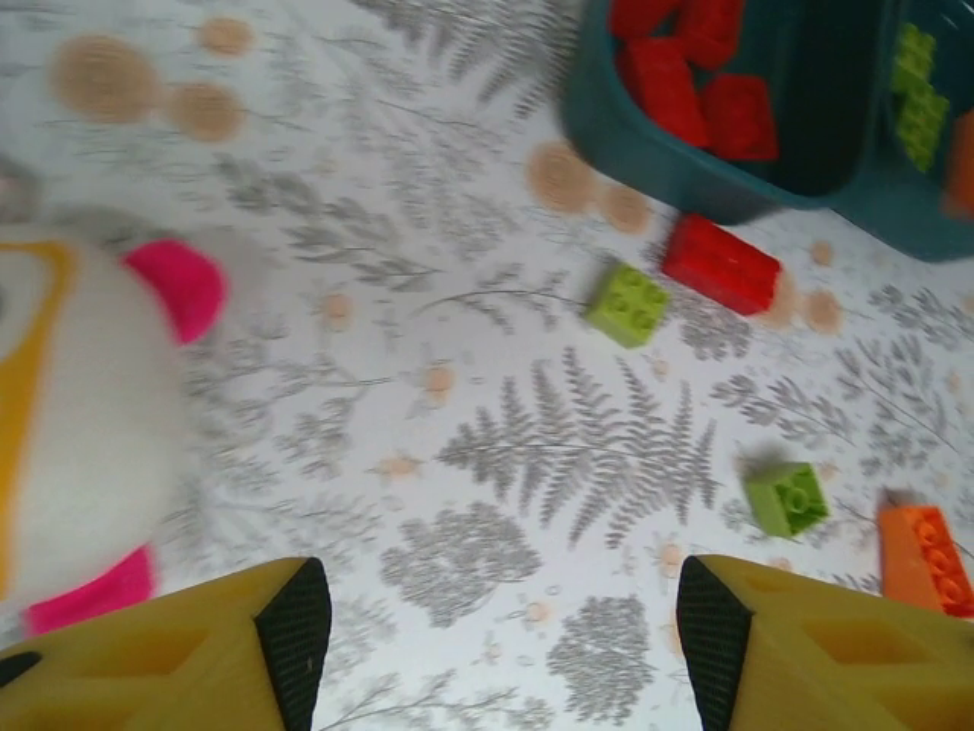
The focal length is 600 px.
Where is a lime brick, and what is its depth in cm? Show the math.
Location: (627, 311)
Edge pixels: (599, 287), (656, 325)
Span in the image = √((656 − 599)² + (325 − 287)²) = 69 px
True span ≈ 3.5 cm
Distance = focal length × true span ÷ span in the image = 600 × 3.5 ÷ 69 = 30.4 cm
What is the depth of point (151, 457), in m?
0.18
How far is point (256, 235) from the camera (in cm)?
26.6
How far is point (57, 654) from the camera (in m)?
0.06
